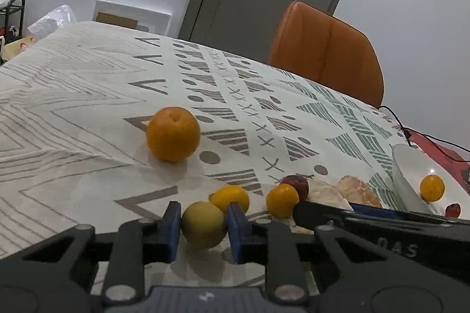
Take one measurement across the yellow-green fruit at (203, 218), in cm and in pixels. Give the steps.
Actual size ≈ 2.3 cm
Opposite edges: (203, 201), (203, 248)
Size in the image = 248 - 201 = 47 px
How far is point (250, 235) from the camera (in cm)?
10.6
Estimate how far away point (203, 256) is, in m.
0.160
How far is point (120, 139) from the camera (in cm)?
21.8
